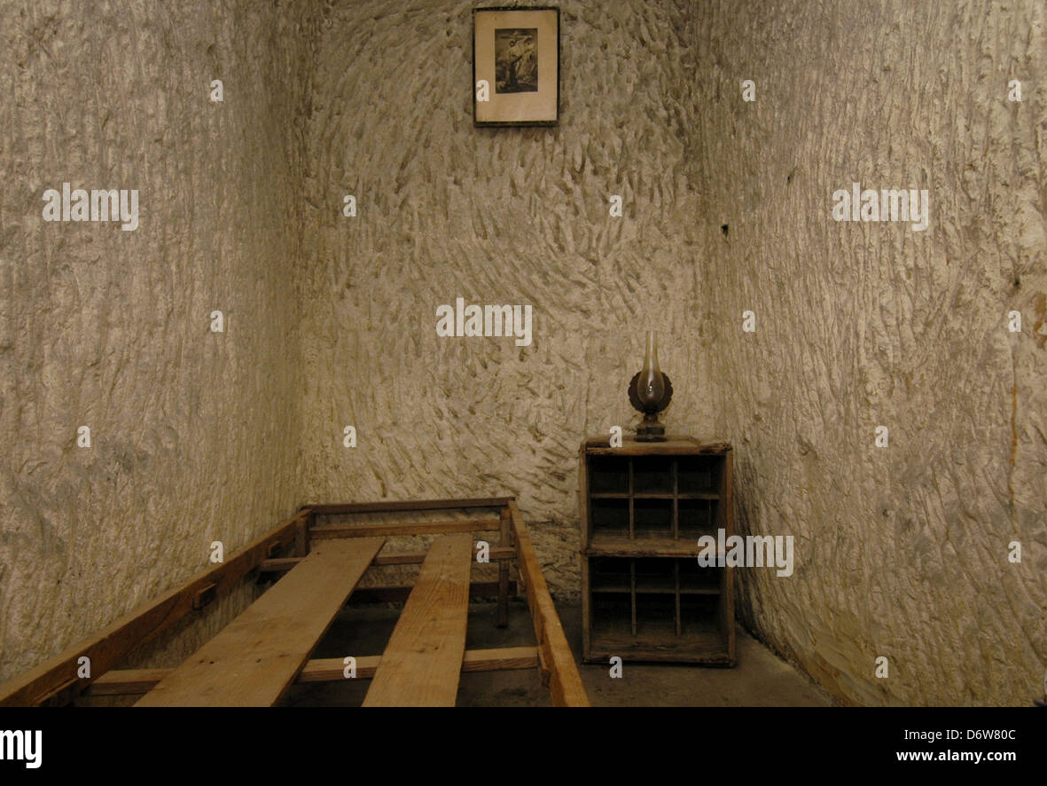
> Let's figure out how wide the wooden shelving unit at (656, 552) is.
About 43.0 centimetres, judging by the image.
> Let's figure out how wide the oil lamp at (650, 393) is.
About 12.4 centimetres, judging by the image.
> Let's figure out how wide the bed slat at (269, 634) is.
About 14.6 centimetres, judging by the image.
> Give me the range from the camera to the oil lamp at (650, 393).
About 227.5 centimetres from the camera.
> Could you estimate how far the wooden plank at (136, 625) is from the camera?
Roughly 138.1 centimetres.
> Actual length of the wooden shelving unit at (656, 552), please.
I'd put the wooden shelving unit at (656, 552) at 61.6 centimetres.
